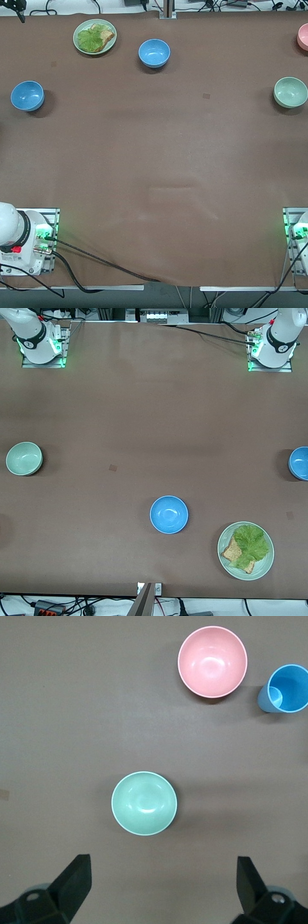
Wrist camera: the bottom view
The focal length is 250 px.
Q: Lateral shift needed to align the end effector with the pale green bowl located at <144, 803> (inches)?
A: Looks like 2.8 inches left.
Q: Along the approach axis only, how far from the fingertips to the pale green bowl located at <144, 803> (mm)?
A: 388 millimeters ahead.
